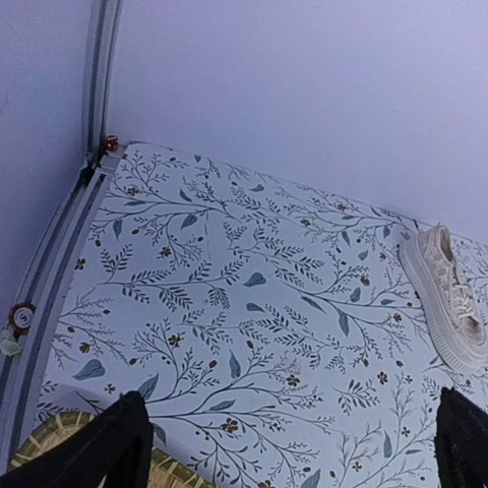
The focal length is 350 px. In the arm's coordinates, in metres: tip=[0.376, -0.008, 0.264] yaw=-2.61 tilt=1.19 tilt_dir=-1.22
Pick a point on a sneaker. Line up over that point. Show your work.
Sneaker: at (455, 329)
Where the gripper would land: (184, 457)
Offset right in the picture ~ 0.354 m
Offset up in the picture ~ 0.177 m
Picture right, in the arm's axes = (cos(yaw), sin(yaw)) = (cos(-2.61), sin(-2.61)) = (-0.862, -0.507)
Picture up, in the arm's axes = (-sin(yaw), cos(yaw)) = (0.507, -0.862)
Move = offset right * picture right + offset up * picture up = 0.354 * (-0.862, -0.507) + 0.177 * (0.507, -0.862) = (-0.215, -0.332) m
Target = tip + move = (0.376, -0.008) + (-0.215, -0.332) = (0.161, -0.340) m
Distance to move = sqrt((-0.215)**2 + (-0.332)**2) = 0.396 m
Lined up already (within 0.02 m)? 0.396 >= 0.02, so no
